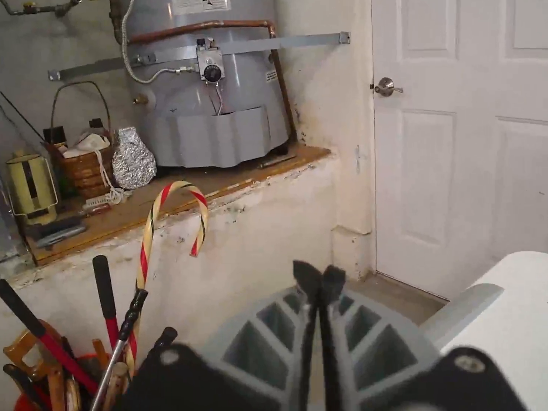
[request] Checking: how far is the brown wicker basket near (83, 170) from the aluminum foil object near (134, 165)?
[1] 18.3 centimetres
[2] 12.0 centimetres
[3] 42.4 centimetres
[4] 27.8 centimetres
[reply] 1
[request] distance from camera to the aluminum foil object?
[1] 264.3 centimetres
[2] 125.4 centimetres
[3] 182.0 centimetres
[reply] 2
